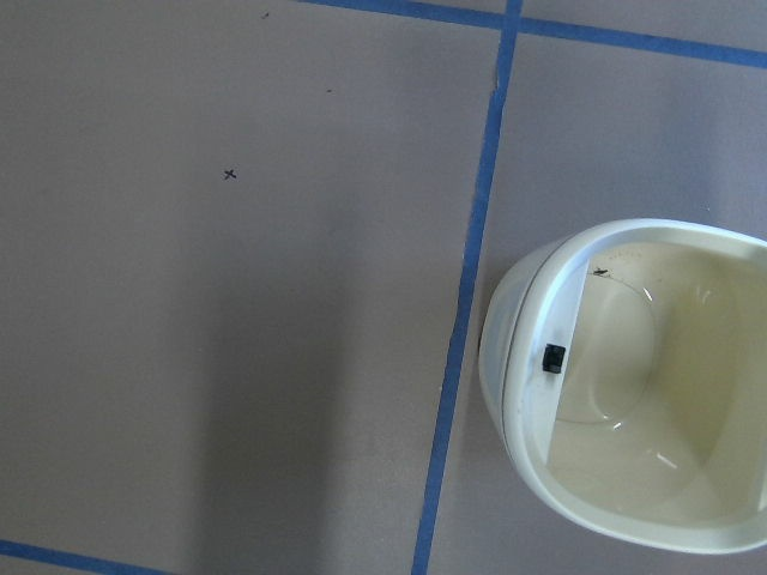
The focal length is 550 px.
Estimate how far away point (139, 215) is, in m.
0.37
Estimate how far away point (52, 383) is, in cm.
37.3
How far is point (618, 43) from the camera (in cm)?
35.5
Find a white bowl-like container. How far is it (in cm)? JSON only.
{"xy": [640, 442], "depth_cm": 34.2}
